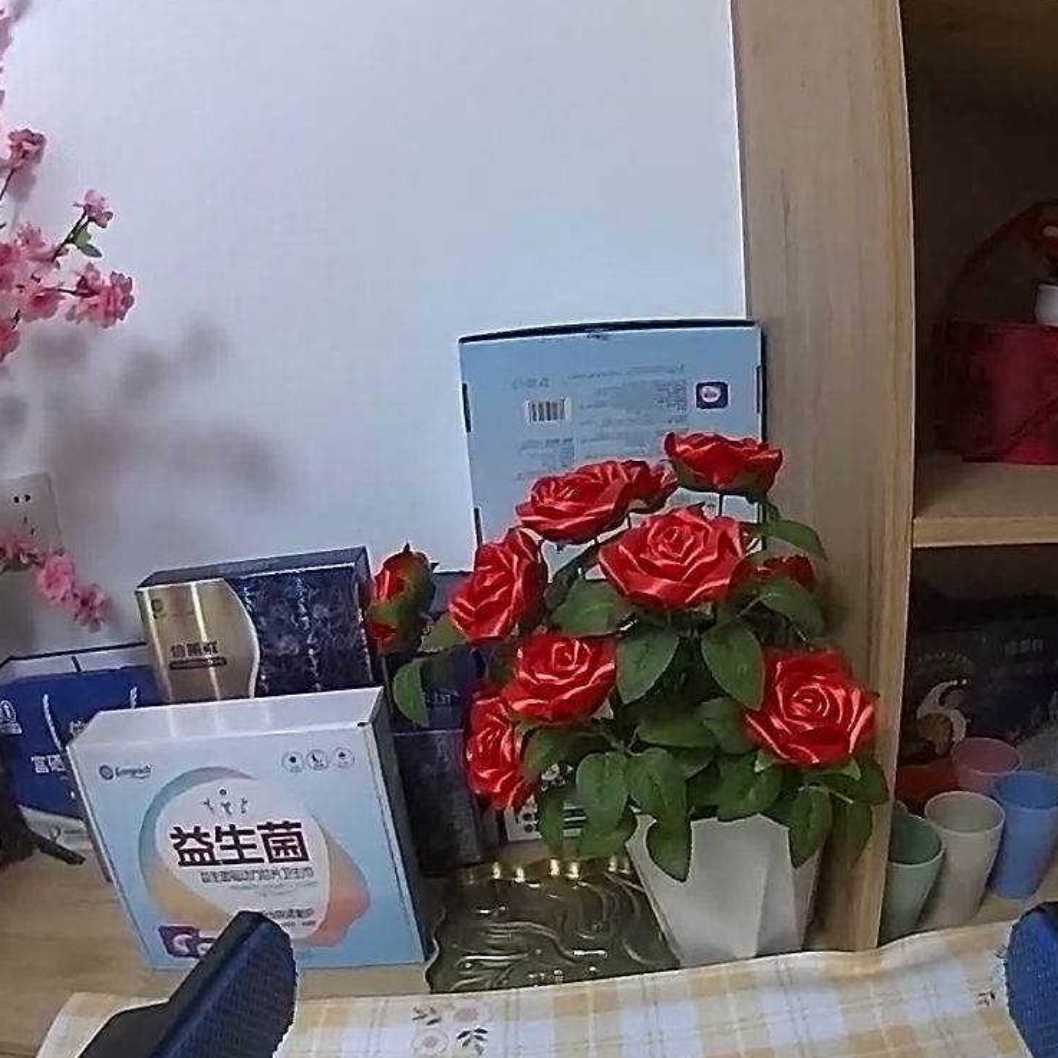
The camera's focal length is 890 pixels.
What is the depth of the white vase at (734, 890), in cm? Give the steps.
Actual span ≈ 12.8 cm
Endpoints: (647, 892), (813, 890)
Span in pixels = sqrt((813 - 647)^2 + (892 - 890)^2) = 166 px
Depth = focal length * actual span / span in pixels = 890 * 12.8 / 166 = 68.6 cm
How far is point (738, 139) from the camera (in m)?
0.766
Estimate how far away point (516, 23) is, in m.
0.700
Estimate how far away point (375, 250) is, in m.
0.774
